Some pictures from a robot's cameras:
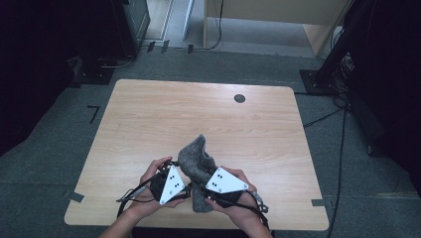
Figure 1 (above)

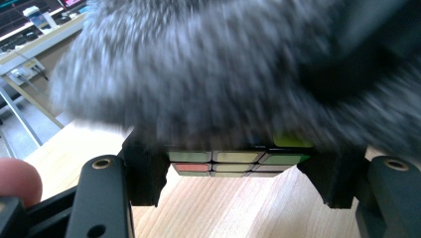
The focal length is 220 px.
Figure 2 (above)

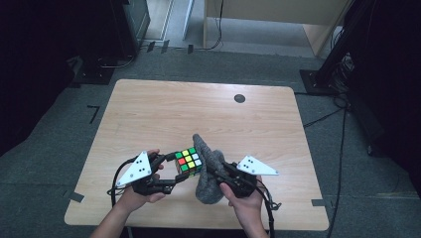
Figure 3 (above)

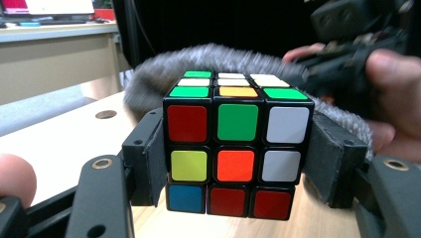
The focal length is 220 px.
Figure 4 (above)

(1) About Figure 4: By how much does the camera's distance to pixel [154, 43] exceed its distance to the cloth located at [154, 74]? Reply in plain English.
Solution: Estimated 52.7 inches.
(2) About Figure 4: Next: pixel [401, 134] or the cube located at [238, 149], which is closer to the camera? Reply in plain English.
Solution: The nearer one is the cube located at [238, 149].
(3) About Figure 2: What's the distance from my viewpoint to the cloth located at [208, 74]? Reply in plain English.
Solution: 2.0 inches, roughly.
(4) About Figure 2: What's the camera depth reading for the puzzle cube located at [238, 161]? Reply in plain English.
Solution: 3.5 inches or so.
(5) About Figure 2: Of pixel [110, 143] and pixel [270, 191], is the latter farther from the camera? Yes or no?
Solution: no
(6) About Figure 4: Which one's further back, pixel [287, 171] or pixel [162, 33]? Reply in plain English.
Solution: Pixel [162, 33], by depth.
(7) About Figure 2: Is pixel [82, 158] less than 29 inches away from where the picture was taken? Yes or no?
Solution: yes
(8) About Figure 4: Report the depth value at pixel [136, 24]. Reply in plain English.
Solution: Looks like 55.0 inches.
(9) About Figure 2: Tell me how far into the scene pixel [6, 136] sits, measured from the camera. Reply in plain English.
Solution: Its depth is about 91.4 inches.
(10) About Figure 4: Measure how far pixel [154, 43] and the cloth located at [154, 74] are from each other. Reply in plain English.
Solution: About 57.8 inches, straight-line.
